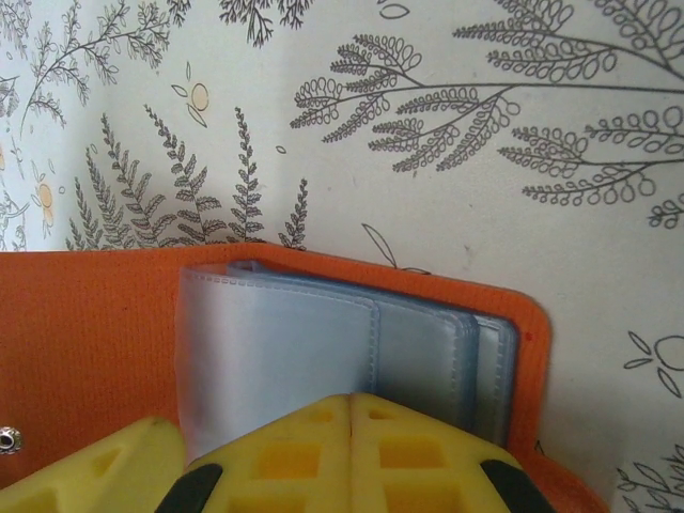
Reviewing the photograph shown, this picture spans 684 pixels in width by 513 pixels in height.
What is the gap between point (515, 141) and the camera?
7.0 cm

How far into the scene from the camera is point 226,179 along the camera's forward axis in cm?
11.5

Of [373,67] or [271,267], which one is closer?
[373,67]

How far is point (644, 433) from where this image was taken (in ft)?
0.220

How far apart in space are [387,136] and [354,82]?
14 mm

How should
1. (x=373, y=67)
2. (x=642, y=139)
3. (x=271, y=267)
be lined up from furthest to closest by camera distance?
1. (x=271, y=267)
2. (x=373, y=67)
3. (x=642, y=139)

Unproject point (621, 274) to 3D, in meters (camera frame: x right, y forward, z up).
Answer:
(0.043, 0.065, -0.003)

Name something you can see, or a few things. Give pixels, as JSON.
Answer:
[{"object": "clear pocket sleeves", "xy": [310, 342]}]

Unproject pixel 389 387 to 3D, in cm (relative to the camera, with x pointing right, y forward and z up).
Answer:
(0.9, 8.8, -2.8)

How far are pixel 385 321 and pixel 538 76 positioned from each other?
5.1cm

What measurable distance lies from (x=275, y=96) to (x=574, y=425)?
3.66 inches

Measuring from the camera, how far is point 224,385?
0.107 metres

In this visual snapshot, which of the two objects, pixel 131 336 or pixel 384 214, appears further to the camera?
pixel 131 336

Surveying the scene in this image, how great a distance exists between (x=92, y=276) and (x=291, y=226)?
5.1 centimetres

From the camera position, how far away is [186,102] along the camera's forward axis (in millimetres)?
119

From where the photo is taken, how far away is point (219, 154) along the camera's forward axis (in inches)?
4.52

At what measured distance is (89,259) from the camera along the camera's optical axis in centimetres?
10.2

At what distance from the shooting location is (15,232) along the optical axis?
8.88 inches
